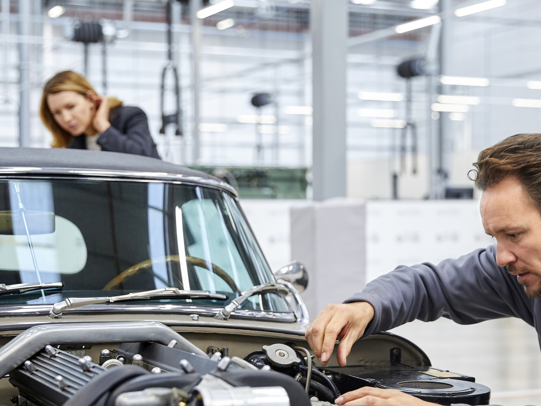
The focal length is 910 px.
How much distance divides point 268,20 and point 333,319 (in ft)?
83.8

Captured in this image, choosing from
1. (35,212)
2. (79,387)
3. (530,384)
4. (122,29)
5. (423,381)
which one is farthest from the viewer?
(122,29)

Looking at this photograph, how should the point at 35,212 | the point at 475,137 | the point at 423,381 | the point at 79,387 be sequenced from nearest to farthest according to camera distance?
1. the point at 79,387
2. the point at 423,381
3. the point at 35,212
4. the point at 475,137

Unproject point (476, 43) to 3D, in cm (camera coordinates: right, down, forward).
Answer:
(687, -531, 3045)

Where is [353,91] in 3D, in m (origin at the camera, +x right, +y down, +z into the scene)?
(2.84, -3.79, 31.26)

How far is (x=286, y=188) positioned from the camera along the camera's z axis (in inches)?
485

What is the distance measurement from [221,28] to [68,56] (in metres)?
4.86

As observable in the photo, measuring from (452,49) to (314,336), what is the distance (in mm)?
29262

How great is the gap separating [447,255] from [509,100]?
1549 centimetres

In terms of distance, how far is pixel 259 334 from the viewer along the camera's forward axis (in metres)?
2.85

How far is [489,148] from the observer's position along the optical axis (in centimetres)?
235

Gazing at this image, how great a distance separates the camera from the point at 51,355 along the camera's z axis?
2.40 meters

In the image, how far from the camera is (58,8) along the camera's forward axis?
76.0 feet

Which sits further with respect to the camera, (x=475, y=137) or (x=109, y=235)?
(x=475, y=137)

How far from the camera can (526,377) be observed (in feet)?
24.8

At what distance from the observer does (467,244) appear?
39.7 feet

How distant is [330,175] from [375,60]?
22.8 m

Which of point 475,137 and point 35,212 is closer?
point 35,212

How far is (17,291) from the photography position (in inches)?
107

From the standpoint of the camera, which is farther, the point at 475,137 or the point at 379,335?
the point at 475,137

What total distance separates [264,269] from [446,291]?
75 centimetres

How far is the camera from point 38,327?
7.99ft

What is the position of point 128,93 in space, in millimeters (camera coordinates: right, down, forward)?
(-4535, -3485, 29653)
